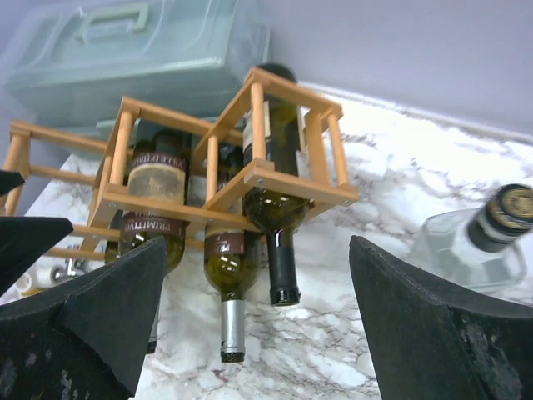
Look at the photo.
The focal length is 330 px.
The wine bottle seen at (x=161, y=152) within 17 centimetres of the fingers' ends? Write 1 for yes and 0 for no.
0
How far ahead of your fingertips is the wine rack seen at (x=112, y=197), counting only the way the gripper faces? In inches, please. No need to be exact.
Around 5 inches.
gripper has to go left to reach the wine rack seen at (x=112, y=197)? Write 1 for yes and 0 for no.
1
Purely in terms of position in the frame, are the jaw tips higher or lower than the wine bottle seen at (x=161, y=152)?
Lower.
